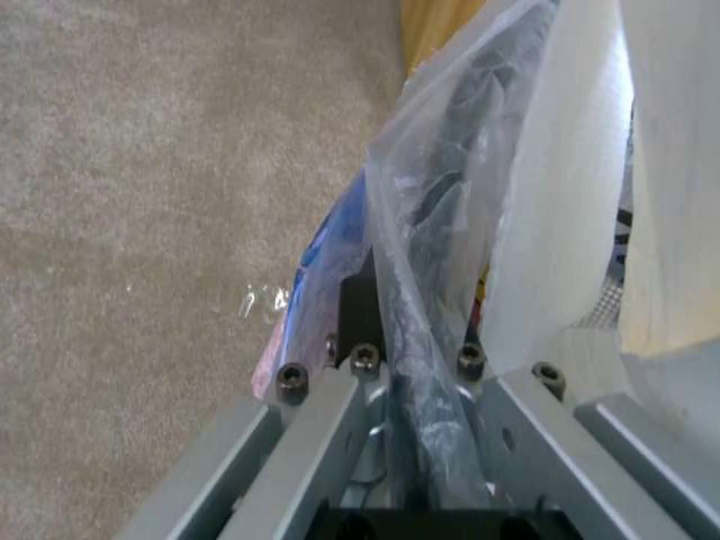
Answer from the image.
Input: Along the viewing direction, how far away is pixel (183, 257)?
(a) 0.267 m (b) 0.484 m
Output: b
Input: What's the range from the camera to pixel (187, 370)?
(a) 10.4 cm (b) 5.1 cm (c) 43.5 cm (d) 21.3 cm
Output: c
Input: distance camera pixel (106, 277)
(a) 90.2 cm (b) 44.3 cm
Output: b
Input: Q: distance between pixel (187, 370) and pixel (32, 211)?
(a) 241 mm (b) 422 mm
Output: a
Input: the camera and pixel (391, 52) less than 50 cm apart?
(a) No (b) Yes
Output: a
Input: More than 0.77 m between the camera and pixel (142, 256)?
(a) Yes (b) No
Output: b
